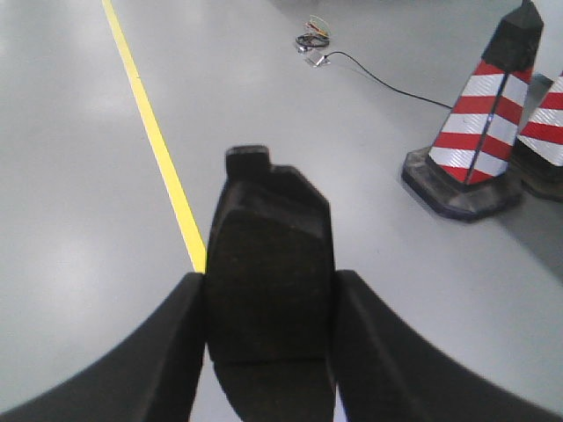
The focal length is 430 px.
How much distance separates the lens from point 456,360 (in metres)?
1.157

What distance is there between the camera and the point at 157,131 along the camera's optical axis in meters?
1.892

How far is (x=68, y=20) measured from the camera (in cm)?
274.3

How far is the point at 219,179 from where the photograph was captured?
1645 mm

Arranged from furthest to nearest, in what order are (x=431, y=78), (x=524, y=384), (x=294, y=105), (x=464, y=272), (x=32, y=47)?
(x=32, y=47) > (x=431, y=78) > (x=294, y=105) > (x=464, y=272) > (x=524, y=384)

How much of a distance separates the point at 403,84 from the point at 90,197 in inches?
61.82

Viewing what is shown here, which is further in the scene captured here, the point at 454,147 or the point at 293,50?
the point at 293,50

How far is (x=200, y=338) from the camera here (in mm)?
117

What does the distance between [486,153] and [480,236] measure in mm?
281

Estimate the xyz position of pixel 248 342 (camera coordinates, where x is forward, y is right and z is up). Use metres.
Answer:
(0.117, -0.006, -0.040)

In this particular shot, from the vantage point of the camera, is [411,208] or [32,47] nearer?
[411,208]

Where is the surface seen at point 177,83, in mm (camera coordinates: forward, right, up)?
(2199, -468, 552)

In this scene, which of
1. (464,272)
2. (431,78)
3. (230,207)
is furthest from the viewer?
(431,78)

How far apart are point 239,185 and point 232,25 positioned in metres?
2.800

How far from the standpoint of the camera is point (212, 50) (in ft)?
8.080

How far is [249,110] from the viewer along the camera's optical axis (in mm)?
2026

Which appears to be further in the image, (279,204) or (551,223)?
(551,223)

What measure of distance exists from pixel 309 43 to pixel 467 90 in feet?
4.179

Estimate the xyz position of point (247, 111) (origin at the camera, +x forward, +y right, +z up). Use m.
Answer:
(2.020, -0.104, 0.377)

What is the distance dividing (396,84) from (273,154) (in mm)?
871

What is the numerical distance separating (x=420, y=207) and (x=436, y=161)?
0.184 meters

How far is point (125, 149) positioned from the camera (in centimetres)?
179.5

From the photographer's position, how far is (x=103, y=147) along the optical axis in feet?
5.934
